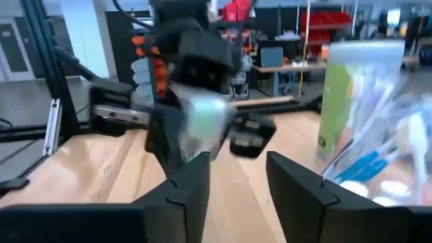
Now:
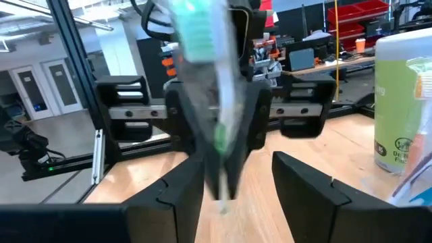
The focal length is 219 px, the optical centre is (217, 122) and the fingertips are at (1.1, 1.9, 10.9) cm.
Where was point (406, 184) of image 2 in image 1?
[330, 165]
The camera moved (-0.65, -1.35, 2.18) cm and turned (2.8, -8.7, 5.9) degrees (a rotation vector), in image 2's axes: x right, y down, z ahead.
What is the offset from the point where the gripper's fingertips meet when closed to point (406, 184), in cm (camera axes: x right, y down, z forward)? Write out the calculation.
Same point in image 1: (330, 165)
Lens distortion: small
With the camera's turn undone = (330, 165) rotated by (-2.8, 8.7, -5.9) degrees = (383, 166)
Disparity in x = 383 - 406 = -23 px
Pixels from centre = 383 - 217 = 166 px
Depth = (focal length * move right - pixels from centre * move ahead) / disparity = (219 * (-0.65) - 166 * 2.18) / (-23) = (-142.35 - 361.88) / (-23) = -504.23 / (-23) = 21.9 cm
Right of the camera ~ 19.2 cm
Down from the camera ~ 6.3 cm
Offset = (right, down, depth) - fingertips = (19.2, 6.3, 21.9) - (1.1, 1.9, 10.9) = (18.1, 4.4, 11.0) cm
Between the fingers? no
